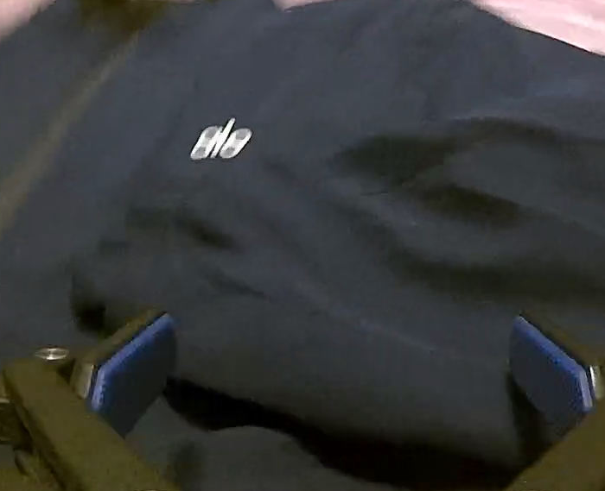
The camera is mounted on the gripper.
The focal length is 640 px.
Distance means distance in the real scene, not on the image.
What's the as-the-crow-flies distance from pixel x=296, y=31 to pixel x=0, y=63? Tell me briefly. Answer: Close to 217 millimeters.
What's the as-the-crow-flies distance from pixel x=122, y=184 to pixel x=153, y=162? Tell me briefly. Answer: Close to 20 millimeters.
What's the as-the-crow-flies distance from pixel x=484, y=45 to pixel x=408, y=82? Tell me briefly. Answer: Close to 65 millimeters.
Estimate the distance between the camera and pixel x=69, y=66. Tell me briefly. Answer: Around 414 millimeters.
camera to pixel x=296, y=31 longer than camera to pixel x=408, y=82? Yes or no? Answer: Yes.
